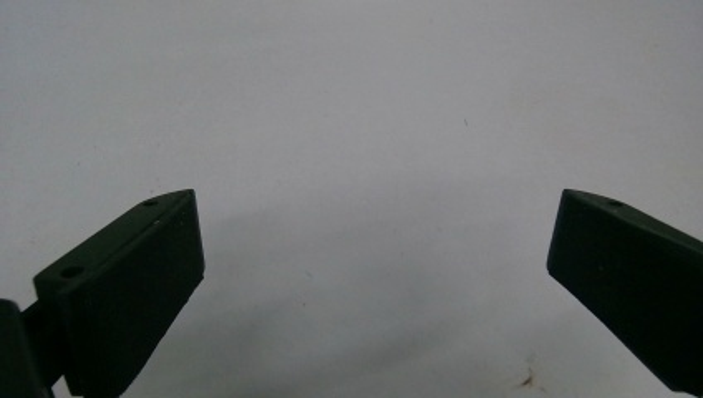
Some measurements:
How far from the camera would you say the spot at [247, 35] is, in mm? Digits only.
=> 188
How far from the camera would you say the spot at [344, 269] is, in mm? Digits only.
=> 126
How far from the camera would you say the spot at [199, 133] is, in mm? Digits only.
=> 152
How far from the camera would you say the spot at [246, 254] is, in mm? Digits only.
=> 126
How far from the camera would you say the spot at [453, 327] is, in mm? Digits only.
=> 120
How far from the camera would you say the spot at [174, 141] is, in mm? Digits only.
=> 149
